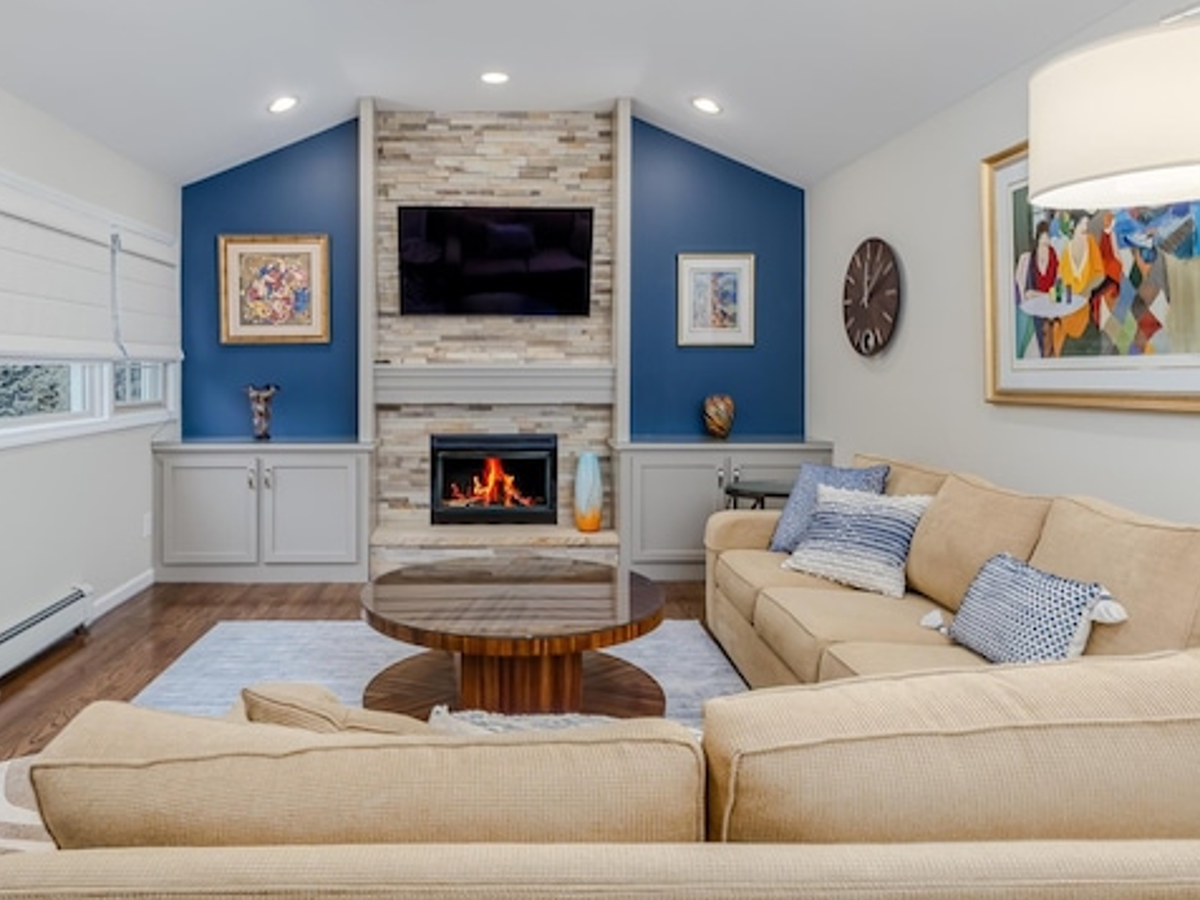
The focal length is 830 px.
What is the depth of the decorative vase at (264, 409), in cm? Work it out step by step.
Endpoints: (263, 384), (263, 441)
True size ≈ 34.4 cm
Size in the image = 441 − 384 = 57 px
Depth = focal length × true size ÷ size in the image = 830 × 34.4 ÷ 57 = 500.9 cm
